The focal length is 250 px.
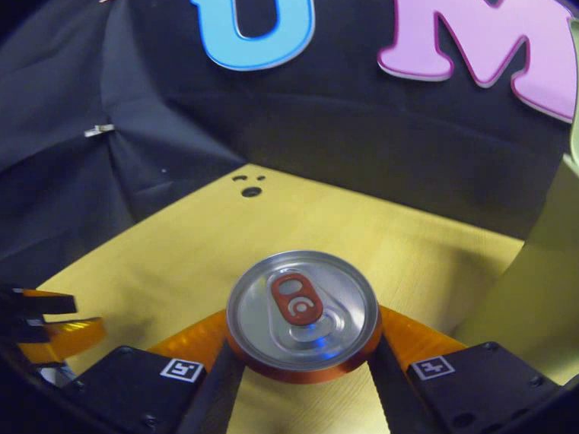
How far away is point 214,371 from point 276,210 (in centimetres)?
47.1

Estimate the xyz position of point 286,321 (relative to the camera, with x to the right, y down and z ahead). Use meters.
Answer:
(-0.002, 0.048, 0.090)

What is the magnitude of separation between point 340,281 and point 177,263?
15.19 inches

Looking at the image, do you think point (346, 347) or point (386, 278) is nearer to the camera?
point (346, 347)

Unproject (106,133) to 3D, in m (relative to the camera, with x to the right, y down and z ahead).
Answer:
(-0.615, -0.297, 0.593)

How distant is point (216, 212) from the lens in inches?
21.62

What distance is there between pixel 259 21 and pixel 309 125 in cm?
27.5

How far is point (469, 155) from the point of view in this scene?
1.043 feet

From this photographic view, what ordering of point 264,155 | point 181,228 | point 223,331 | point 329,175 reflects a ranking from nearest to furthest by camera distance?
point 223,331
point 181,228
point 329,175
point 264,155

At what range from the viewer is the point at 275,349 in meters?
0.084

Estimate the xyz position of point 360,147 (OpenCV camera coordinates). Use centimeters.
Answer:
(13.8, -15.3, 44.8)

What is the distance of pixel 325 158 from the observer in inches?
20.78

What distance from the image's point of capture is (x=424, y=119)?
325mm

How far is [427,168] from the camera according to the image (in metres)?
0.390

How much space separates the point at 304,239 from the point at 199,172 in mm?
516

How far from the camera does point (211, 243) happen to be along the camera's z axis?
0.458 m

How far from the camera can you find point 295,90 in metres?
0.417

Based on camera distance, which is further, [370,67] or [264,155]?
[264,155]

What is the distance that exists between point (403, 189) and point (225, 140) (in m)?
0.512

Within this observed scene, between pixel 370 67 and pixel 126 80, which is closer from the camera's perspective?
pixel 370 67

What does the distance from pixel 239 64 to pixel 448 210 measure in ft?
1.834

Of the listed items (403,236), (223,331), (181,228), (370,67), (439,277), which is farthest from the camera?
(181,228)

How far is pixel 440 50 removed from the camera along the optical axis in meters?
0.218
